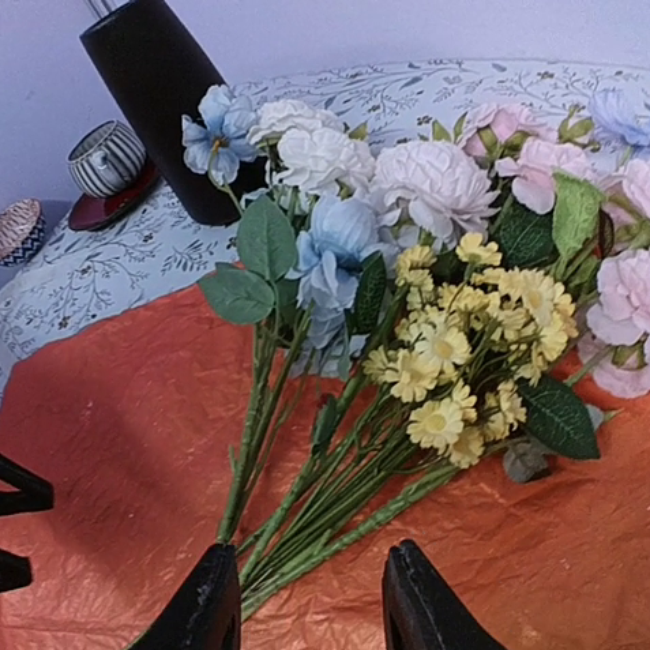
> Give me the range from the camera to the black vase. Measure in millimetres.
306 millimeters
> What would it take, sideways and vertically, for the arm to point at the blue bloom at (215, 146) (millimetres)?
left 68 millimeters, then up 69 millimeters
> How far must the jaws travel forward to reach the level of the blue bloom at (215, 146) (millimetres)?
298 millimeters
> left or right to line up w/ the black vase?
left
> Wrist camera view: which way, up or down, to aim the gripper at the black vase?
up
